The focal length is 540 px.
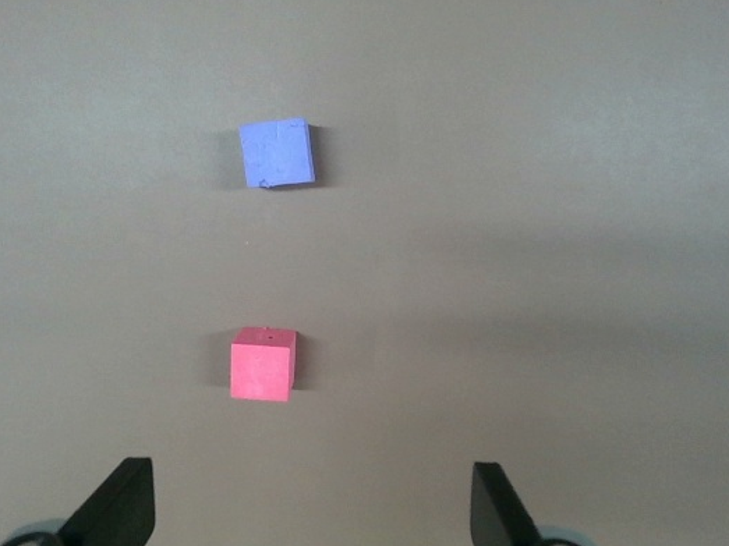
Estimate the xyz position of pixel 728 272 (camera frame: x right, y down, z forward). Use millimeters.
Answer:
(394, 0, 594)

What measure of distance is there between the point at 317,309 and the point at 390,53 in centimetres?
27.5

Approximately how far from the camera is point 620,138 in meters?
0.567

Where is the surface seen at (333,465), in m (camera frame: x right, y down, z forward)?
(-0.036, 0.226, 0.624)

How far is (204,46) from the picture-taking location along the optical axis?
541mm

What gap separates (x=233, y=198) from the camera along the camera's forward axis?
569 mm

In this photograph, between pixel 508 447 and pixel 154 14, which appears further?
pixel 508 447

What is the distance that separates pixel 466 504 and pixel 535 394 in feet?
0.516

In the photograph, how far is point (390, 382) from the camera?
0.607 metres

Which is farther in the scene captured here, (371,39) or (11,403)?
(11,403)

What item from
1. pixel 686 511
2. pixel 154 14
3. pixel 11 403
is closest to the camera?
pixel 154 14

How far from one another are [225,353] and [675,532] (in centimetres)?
57.7

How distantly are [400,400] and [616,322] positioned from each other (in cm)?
25.4

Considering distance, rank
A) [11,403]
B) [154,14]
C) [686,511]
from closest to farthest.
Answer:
1. [154,14]
2. [11,403]
3. [686,511]

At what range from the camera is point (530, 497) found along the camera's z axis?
635mm

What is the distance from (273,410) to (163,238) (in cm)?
22.7

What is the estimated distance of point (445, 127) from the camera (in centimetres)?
56.1

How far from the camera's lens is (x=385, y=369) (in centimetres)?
60.4

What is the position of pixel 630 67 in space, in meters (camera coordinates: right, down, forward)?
(0.268, -0.207, 0.555)

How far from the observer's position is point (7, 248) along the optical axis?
57.1 centimetres

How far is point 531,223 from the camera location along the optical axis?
58.0cm

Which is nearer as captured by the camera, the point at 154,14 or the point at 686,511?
the point at 154,14

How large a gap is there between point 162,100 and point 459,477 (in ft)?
1.736
